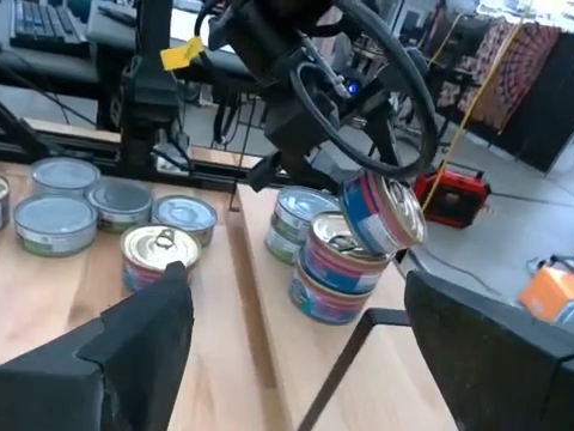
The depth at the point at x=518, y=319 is 7.6 cm.
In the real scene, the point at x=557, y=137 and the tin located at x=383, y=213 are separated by 581.2 cm, point to point.
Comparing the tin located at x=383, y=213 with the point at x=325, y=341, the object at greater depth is the point at x=325, y=341.
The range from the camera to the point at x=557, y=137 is 498.3 cm.
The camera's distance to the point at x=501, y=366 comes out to 7.2 cm.
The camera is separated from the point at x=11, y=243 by 41.0 cm.
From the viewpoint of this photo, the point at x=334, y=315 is 38.3 cm away.
